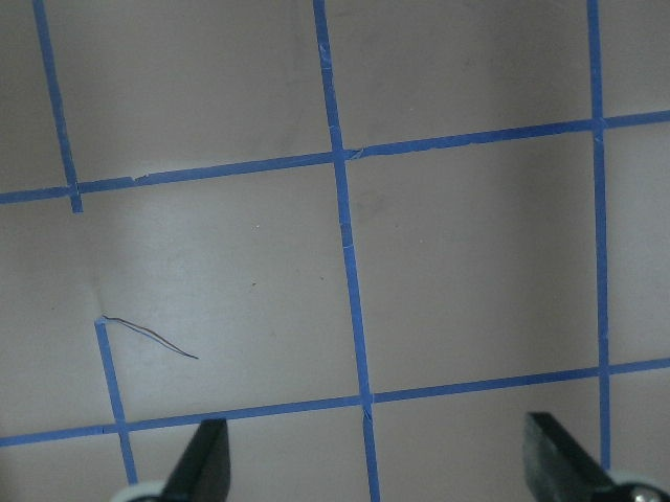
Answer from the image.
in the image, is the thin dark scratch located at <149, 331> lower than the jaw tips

No.

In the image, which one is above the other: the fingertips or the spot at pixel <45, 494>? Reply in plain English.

The fingertips appear above the spot at pixel <45, 494> in the image.

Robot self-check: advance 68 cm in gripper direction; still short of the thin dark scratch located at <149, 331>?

No

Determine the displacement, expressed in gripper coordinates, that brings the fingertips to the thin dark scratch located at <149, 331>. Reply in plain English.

The fingertips will meet the thin dark scratch located at <149, 331> after a gripper-frame move of 7.6 in left, 2.1 in down and 12.0 in forward.

